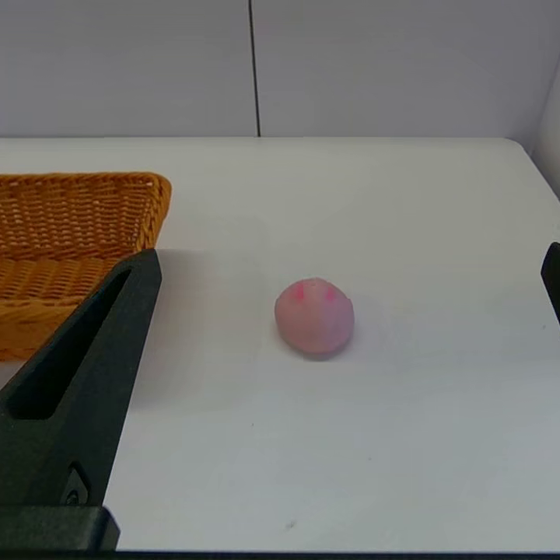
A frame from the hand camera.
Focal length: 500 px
the small pale-pink peach width, estimated ... 6.2 centimeters
